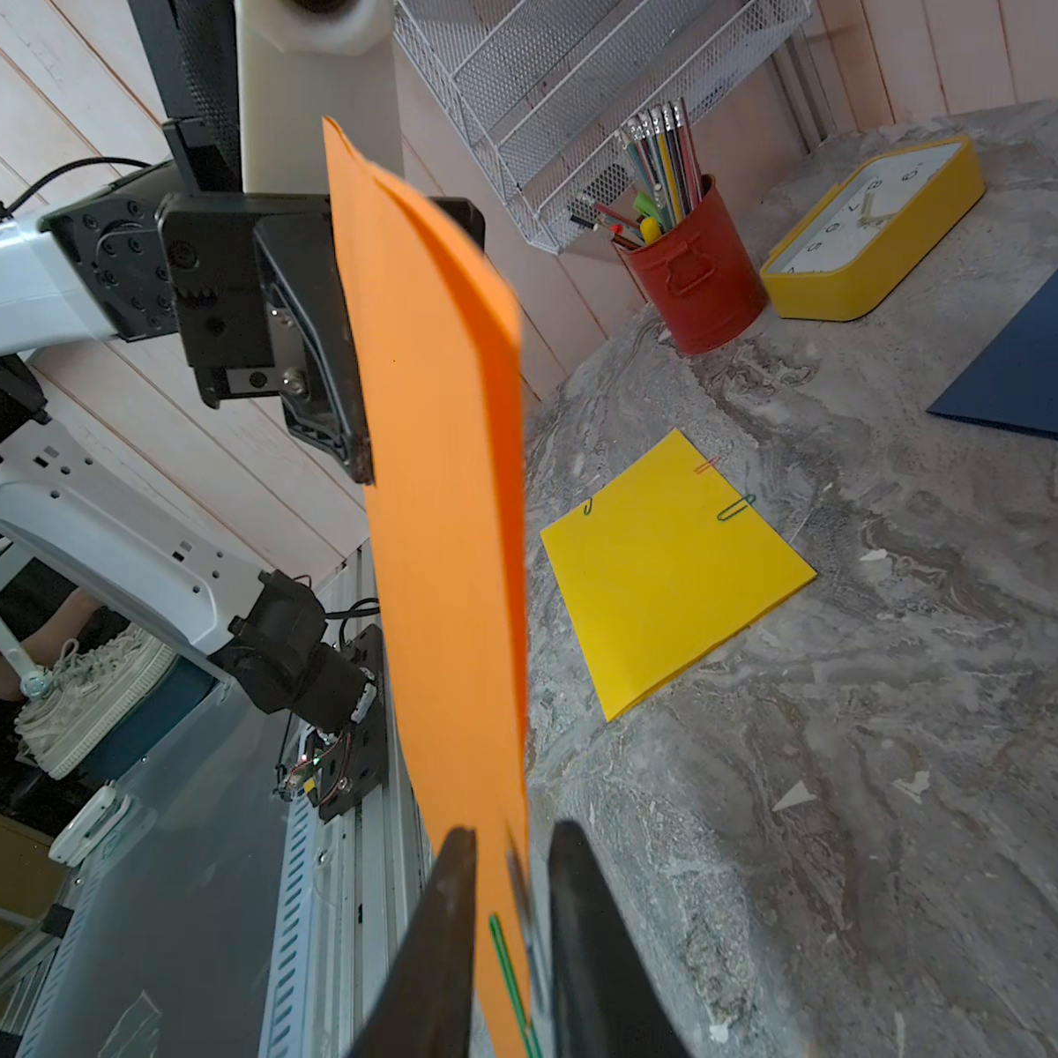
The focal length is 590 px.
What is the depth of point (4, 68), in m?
0.560
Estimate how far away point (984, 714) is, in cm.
25.0
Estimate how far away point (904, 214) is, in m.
0.439
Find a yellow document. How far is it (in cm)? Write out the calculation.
Location: (672, 563)
Edge pixels: (574, 627), (750, 500)
Size in the image = √((750 − 574)² + (627 − 500)²) = 217 px
Physical size ≈ 15.3 cm
Distance from the camera = focal length × physical size ÷ size in the image = 590 × 15.3 ÷ 217 = 41.6 cm
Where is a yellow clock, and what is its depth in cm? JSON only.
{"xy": [878, 222], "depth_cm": 45.0}
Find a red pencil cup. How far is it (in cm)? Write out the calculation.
Location: (696, 273)
Edge pixels: (673, 227), (738, 334)
Size in the image = √((738 − 673)² + (334 − 227)²) = 125 px
Physical size ≈ 11.0 cm
Distance from the camera = focal length × physical size ÷ size in the image = 590 × 11.0 ÷ 125 = 51.9 cm
